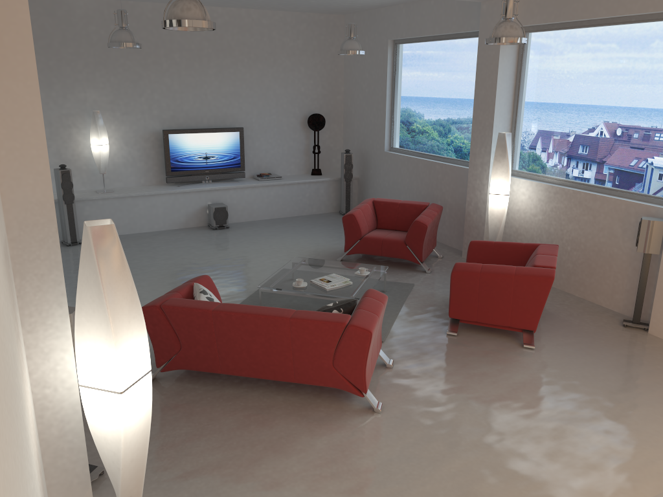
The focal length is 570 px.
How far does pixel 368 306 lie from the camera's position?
4.40 m

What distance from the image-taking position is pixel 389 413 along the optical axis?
13.9 ft

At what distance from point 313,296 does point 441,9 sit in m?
4.76

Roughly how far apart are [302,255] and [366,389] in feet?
13.0

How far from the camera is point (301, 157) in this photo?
10773 millimetres

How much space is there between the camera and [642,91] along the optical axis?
5734mm

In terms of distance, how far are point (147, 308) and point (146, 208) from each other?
514 cm

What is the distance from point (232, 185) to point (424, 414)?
6.34 metres

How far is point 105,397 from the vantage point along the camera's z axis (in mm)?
2518

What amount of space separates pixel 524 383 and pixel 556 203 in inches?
110

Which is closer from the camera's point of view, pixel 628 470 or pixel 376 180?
pixel 628 470

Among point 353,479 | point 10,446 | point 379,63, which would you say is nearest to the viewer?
point 10,446

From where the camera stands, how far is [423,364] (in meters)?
4.98

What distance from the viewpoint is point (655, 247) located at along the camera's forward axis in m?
5.47

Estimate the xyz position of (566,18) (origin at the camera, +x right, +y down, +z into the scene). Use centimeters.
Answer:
(256, -251, 627)

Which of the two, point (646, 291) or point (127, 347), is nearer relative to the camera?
point (127, 347)

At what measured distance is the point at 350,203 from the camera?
10.4m

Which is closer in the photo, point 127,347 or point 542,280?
point 127,347

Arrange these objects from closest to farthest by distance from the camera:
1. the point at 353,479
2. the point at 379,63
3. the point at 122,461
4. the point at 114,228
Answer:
the point at 114,228 → the point at 122,461 → the point at 353,479 → the point at 379,63

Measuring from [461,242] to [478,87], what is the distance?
221 cm

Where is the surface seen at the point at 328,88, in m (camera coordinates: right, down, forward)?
(-0.05, -2.98, 10.67)

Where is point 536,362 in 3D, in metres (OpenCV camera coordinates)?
(1.80, 1.00, 5.04)

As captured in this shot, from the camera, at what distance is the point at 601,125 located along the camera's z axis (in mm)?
6187
